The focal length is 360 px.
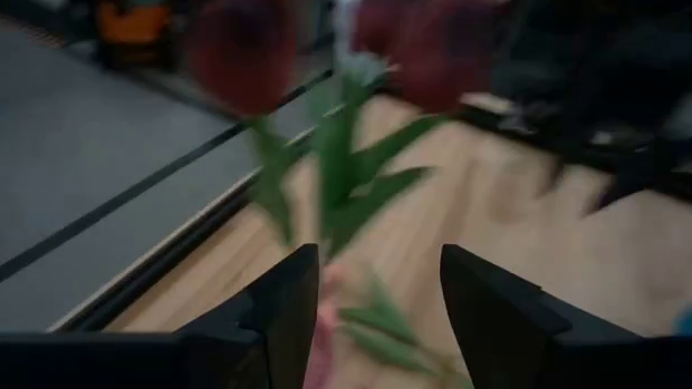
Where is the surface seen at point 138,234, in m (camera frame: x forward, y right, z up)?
(1.509, -0.863, -0.168)

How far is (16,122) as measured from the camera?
6.451ft

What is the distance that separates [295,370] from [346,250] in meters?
0.390

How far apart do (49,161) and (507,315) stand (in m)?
2.261

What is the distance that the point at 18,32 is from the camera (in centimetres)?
276.4

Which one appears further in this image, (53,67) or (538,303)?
(53,67)

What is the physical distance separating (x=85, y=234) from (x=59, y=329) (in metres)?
1.396

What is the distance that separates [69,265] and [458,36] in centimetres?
167.8

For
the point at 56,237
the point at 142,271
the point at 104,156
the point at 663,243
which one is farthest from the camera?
the point at 104,156

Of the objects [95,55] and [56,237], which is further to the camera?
[95,55]

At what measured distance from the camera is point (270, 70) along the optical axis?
0.361 ft

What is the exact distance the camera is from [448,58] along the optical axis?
125 millimetres

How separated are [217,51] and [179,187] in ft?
5.958

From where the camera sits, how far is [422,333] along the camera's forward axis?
389 millimetres

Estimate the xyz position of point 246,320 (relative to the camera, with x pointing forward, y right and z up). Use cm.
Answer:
(6.2, -1.7, -2.2)

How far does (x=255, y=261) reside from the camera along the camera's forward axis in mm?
436

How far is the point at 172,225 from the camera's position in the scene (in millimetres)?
1566

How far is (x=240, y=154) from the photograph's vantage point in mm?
2012

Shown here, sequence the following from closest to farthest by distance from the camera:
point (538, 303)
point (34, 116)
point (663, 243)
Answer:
point (538, 303), point (663, 243), point (34, 116)

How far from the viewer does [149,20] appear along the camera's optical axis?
244.7cm

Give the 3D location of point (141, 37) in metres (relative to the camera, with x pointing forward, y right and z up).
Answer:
(2.452, -1.379, 1.059)

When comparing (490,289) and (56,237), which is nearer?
(490,289)

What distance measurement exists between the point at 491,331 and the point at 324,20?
150.10 inches
